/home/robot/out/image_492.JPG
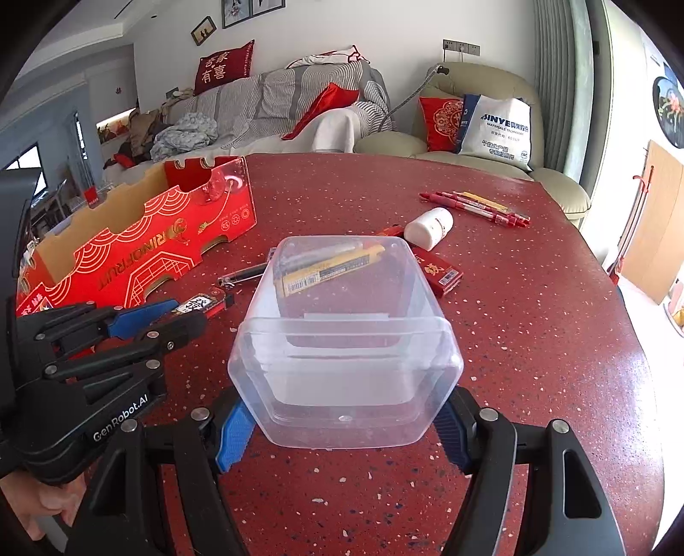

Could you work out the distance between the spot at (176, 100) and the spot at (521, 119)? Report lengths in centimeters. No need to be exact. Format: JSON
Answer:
{"value_cm": 284}
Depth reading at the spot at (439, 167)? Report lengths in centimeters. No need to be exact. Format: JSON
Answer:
{"value_cm": 49}
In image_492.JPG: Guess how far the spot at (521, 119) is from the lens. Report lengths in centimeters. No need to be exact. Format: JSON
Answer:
{"value_cm": 71}
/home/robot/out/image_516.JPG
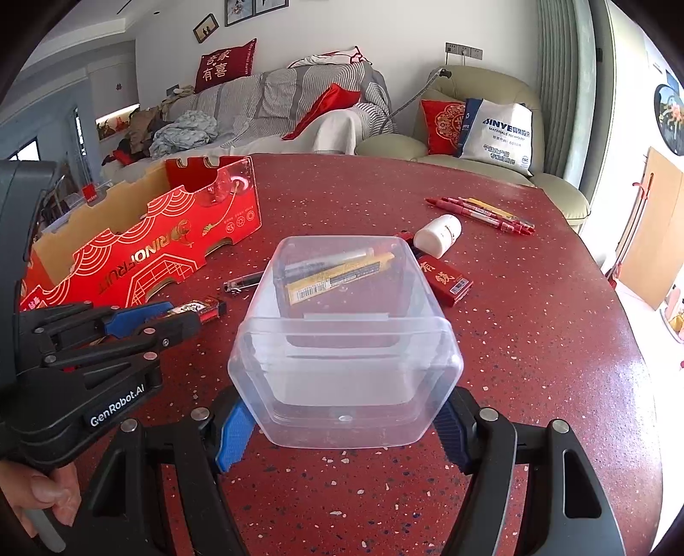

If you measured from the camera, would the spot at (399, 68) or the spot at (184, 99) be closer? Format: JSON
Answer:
{"value": "spot at (399, 68)"}
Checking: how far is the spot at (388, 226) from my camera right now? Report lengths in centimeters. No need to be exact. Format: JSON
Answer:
{"value_cm": 30}
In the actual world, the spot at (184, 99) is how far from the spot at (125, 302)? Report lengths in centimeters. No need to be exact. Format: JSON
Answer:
{"value_cm": 269}
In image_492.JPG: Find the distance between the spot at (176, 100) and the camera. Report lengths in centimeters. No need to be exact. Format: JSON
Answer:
{"value_cm": 168}
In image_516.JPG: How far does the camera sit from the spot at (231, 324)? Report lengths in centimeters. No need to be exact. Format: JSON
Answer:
{"value_cm": 19}
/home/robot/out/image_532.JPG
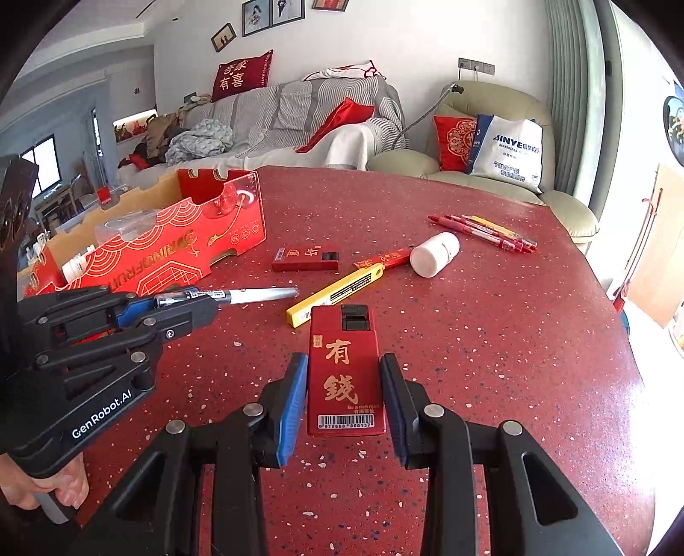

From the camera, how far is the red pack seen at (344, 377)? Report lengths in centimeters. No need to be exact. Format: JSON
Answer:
{"value_cm": 11}
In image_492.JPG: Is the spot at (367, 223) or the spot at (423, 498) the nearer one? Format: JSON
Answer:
{"value": "spot at (423, 498)"}
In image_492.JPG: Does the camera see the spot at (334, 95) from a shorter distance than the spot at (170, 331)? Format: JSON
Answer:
{"value": false}
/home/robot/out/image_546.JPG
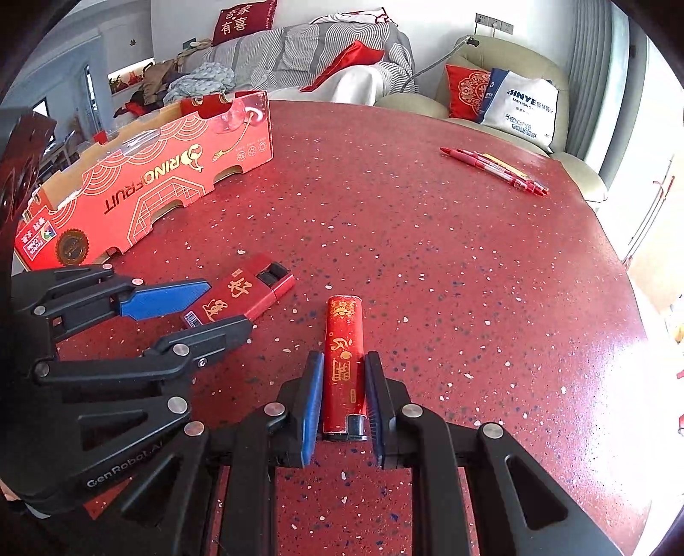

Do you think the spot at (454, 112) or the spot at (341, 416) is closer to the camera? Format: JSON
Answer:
{"value": "spot at (341, 416)"}
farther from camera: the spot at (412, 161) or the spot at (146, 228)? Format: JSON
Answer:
{"value": "spot at (412, 161)"}
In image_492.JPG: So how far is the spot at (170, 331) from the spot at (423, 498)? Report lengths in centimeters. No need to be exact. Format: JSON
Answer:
{"value_cm": 16}
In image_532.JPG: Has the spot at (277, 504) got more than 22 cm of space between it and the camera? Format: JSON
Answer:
{"value": false}
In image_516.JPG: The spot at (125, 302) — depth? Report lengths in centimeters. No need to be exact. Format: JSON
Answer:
{"value_cm": 18}
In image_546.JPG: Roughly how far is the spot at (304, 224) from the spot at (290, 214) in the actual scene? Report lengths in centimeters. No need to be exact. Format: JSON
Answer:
{"value_cm": 2}
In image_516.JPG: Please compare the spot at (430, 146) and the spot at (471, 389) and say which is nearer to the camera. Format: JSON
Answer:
{"value": "spot at (471, 389)"}
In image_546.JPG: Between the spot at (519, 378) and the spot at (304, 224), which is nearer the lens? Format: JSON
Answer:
{"value": "spot at (519, 378)"}
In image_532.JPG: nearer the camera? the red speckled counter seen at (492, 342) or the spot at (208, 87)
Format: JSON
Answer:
{"value": "red speckled counter seen at (492, 342)"}
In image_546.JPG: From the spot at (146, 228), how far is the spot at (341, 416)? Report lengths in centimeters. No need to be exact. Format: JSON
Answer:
{"value_cm": 24}
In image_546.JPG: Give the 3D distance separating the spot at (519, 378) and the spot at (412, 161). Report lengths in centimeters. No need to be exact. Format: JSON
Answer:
{"value_cm": 27}
